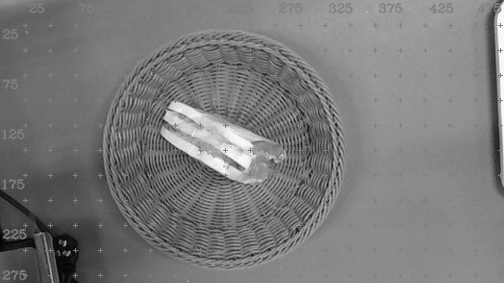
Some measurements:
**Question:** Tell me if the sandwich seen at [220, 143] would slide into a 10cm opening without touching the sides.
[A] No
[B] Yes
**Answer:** B

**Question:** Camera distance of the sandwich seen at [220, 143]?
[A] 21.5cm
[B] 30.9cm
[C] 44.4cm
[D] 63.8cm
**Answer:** C

